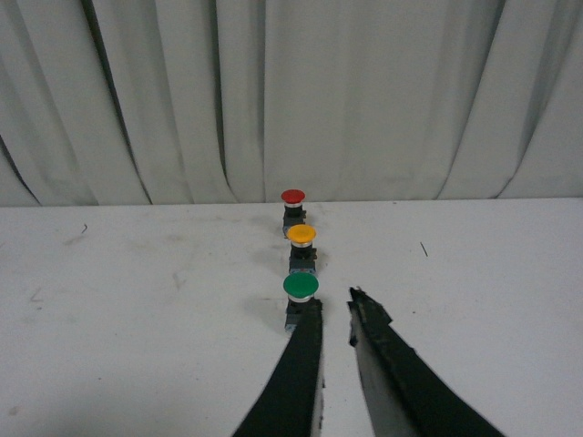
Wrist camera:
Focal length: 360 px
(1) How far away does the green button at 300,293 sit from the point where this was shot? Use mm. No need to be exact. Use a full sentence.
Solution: From where the picture was taken, the green button at 300,293 is about 386 mm away.
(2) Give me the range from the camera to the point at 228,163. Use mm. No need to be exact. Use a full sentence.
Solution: The camera is separated from the point at 228,163 by 650 mm.
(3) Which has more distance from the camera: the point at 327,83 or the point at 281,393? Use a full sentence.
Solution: When the point at 281,393 and the point at 327,83 are compared by camera distance, the farther is the point at 327,83.
